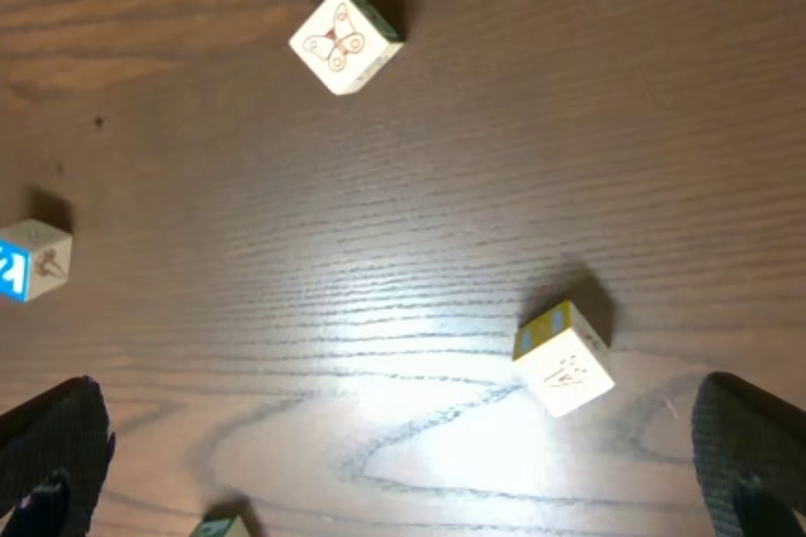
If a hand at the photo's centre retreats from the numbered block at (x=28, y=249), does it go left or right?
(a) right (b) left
a
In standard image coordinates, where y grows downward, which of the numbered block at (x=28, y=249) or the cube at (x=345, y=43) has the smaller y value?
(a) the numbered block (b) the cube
b
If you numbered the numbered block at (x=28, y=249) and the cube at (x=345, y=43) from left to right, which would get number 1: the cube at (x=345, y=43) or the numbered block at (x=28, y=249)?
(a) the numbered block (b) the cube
a
